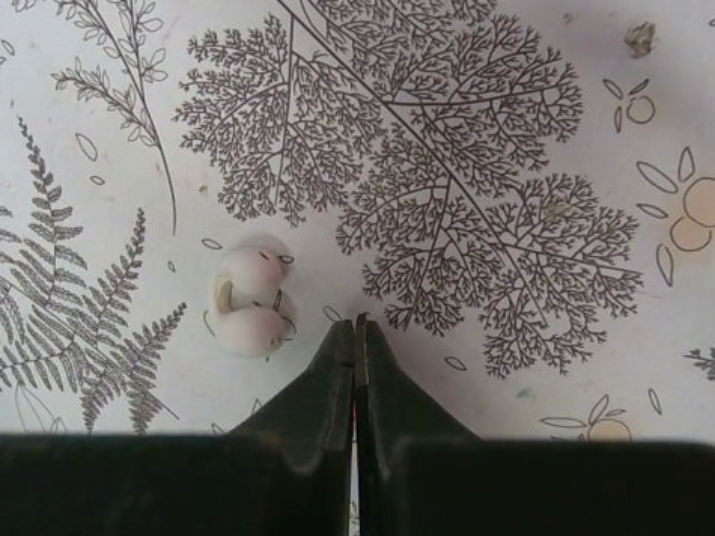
dist the surface at (164, 371) to the surface at (423, 94):
108 mm
dist the small white earbud at (253, 310) to the surface at (422, 310):
46 mm
dist the surface at (547, 205) to the surface at (274, 103):
68 mm
